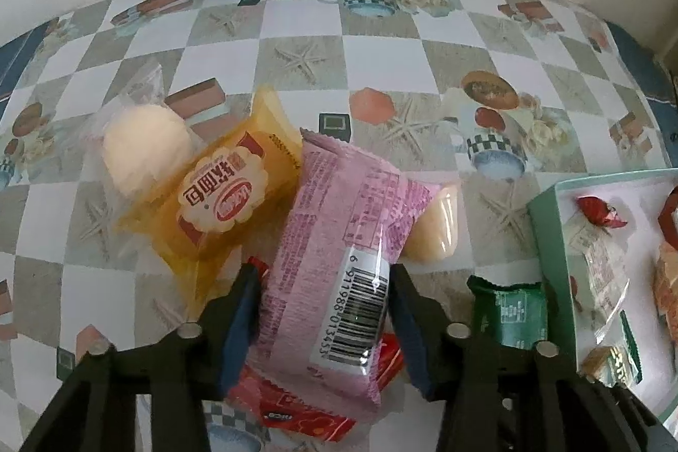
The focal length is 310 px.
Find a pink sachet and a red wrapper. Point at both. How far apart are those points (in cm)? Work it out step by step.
Pink sachet: at (356, 207), depth ≈ 10.4 cm
Red wrapper: at (277, 408), depth ≈ 11.0 cm
Offset in the image plane ≈ 9.2 cm
Depth offset = 11.0 - 10.4 = 0.6 cm
Total distance = sqrt(offset in the image plane^2 + depth offset^2) = sqrt(9.2^2 + 0.6^2) = 9.2 cm
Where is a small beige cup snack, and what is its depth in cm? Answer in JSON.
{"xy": [433, 237], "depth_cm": 14.3}
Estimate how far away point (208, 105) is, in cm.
20.2
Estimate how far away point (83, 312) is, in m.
0.146
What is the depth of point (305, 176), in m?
0.115
